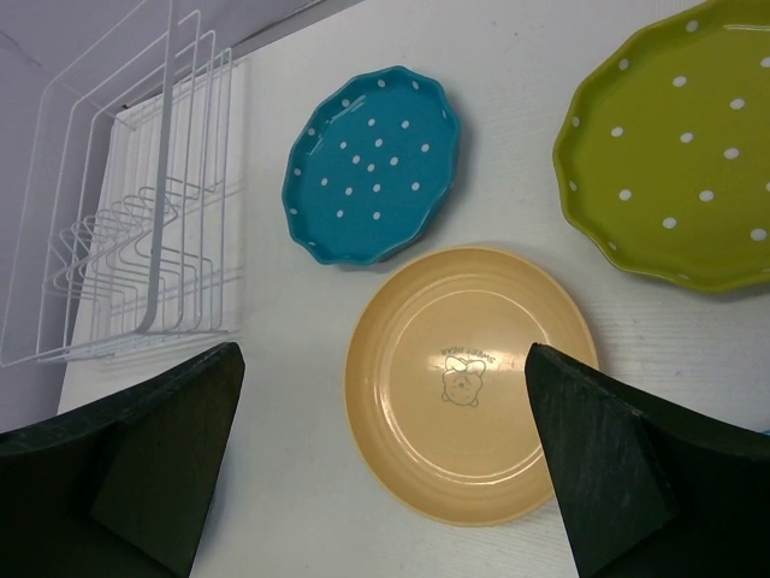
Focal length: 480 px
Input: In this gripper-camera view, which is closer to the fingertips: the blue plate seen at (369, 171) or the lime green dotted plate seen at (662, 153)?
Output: the lime green dotted plate
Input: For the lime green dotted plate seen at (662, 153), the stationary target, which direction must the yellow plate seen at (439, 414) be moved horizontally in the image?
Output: right
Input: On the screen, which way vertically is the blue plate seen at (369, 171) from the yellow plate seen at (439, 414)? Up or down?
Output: up
